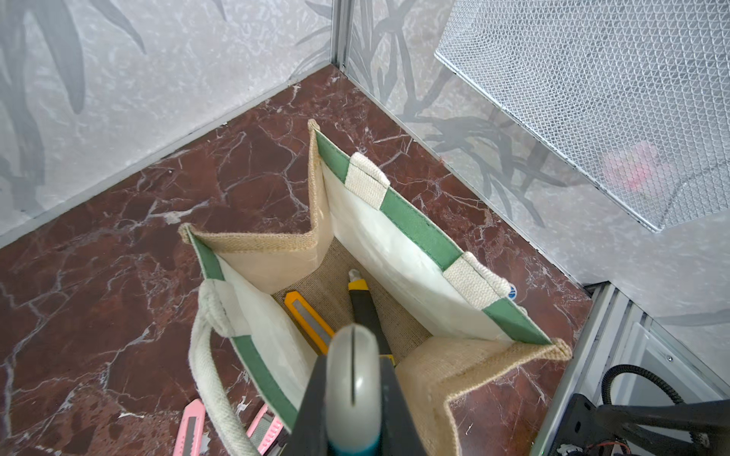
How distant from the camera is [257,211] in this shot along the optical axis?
428mm

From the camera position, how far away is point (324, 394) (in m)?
0.07

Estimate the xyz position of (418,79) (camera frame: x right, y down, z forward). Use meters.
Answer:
(0.113, -0.286, 0.527)

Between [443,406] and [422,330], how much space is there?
0.23m

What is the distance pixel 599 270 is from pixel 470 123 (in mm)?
366

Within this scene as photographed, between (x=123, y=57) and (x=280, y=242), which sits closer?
(x=280, y=242)

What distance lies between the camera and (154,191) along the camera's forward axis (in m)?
0.41

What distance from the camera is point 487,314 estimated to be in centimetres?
20.5

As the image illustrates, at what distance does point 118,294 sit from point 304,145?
352 millimetres

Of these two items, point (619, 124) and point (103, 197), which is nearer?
point (619, 124)

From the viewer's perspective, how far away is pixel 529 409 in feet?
1.26

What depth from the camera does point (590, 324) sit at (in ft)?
1.49

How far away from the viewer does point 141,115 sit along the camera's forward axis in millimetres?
402

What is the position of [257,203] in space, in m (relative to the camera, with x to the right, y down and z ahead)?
(-0.179, -0.037, 0.433)

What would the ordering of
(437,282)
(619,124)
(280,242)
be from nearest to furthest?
(280,242), (437,282), (619,124)

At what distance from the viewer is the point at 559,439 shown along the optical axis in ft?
1.20

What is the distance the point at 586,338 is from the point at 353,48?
719mm
